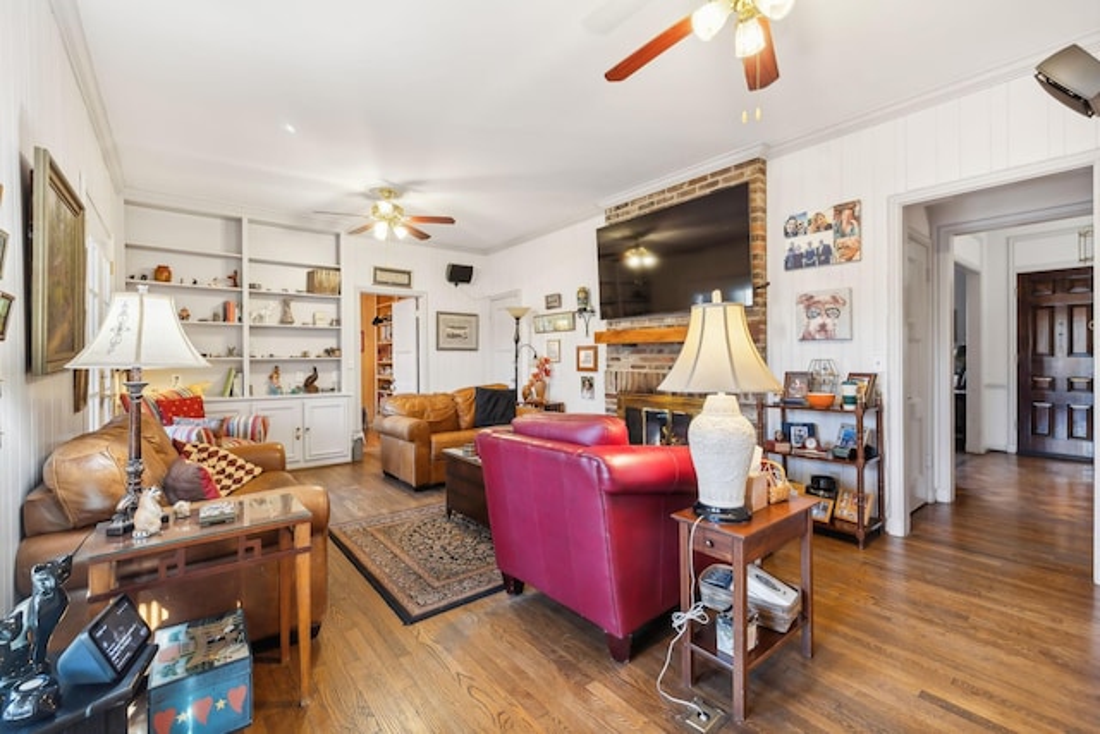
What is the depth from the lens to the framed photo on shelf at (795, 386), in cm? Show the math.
Opposite edges: (799, 370), (799, 405)
Real size across the view ≈ 25.0 cm
Apparent size = 405 - 370 = 35 px
Focal length ≈ 500 px
Distance = focal length × real size / apparent size = 500 × 25.0 / 35 = 357.1 cm
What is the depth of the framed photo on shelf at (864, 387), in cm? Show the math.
Opposite edges: (865, 372), (865, 406)
Real size across the view ≈ 22.6 cm
Apparent size = 406 - 372 = 34 px
Distance = focal length × real size / apparent size = 500 × 22.6 / 34 = 332.4 cm
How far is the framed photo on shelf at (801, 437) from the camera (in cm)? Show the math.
Opposite edges: (783, 434), (816, 434)
Real size across the view ≈ 23.7 cm
Apparent size = 816 - 783 = 33 px
Distance = focal length × real size / apparent size = 500 × 23.7 / 33 = 359.1 cm
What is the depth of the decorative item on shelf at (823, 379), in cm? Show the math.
Opposite edges: (825, 358), (825, 393)
Real size across the view ≈ 24.7 cm
Apparent size = 393 - 358 = 35 px
Distance = focal length × real size / apparent size = 500 × 24.7 / 35 = 352.9 cm
